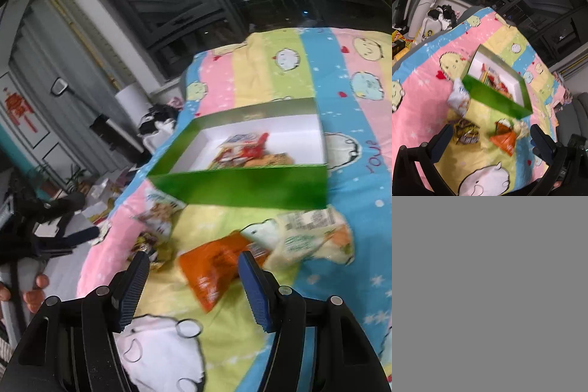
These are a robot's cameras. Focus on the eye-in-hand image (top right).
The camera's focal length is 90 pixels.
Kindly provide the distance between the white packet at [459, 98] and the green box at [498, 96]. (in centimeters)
10.3 cm
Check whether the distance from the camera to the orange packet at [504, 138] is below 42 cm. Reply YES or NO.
YES
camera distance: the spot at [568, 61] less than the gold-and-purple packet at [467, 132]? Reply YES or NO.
NO
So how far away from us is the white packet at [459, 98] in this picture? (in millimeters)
184 mm
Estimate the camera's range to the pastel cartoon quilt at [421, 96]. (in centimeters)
15.4 cm
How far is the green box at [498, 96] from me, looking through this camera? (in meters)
0.241 m
